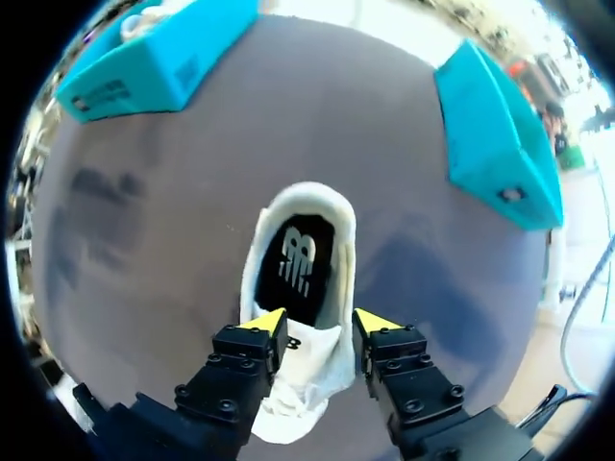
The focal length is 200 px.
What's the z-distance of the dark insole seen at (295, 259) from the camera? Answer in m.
0.173 metres

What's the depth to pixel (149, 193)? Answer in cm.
17.9 centimetres

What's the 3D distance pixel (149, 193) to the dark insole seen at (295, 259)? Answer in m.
0.204 metres

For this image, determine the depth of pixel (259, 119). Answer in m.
0.212 metres

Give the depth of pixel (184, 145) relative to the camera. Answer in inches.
7.5 inches

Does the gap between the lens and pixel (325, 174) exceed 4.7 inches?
Yes

